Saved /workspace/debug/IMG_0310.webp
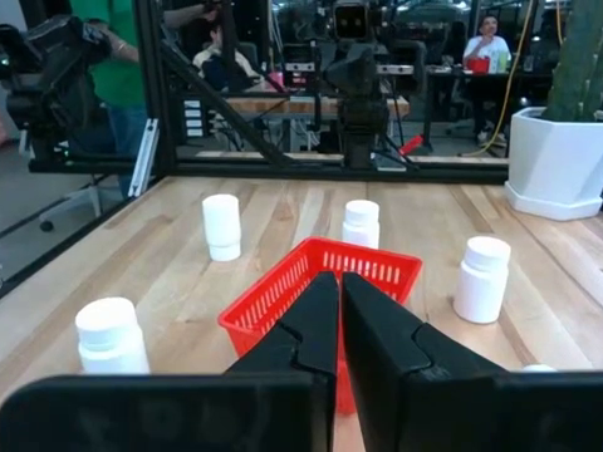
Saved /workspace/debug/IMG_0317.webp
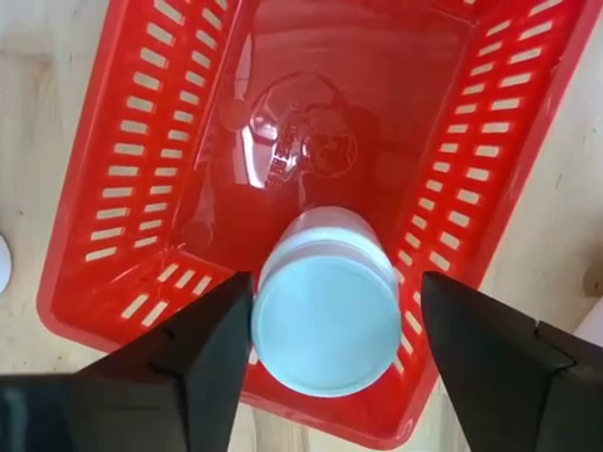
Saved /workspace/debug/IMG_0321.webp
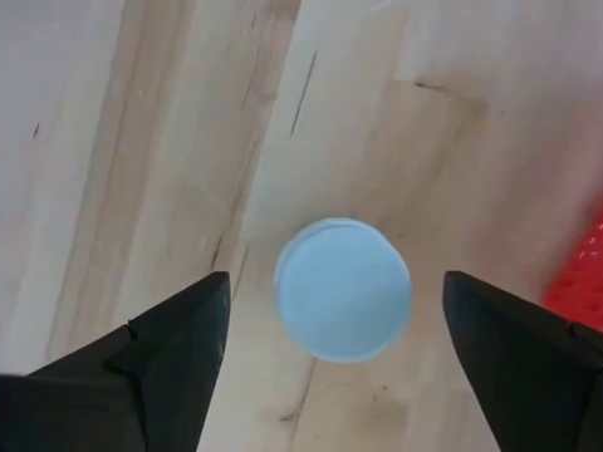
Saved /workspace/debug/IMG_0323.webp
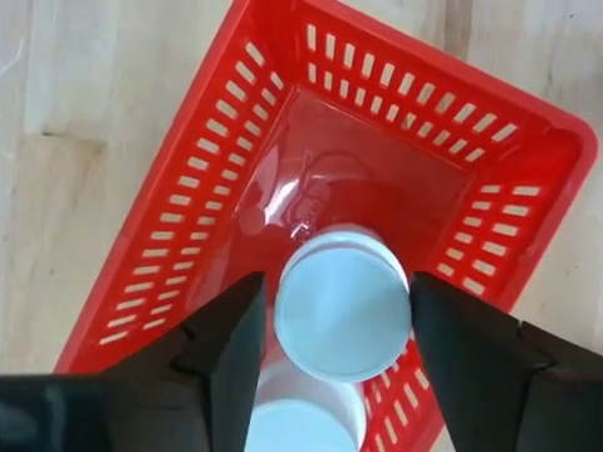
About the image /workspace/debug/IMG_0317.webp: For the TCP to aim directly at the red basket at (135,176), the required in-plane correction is 7 cm left and 2 cm up.
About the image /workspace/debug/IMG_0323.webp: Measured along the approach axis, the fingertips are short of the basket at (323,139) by 8 cm.
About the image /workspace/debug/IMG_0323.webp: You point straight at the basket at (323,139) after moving 0 cm left and 3 cm up.
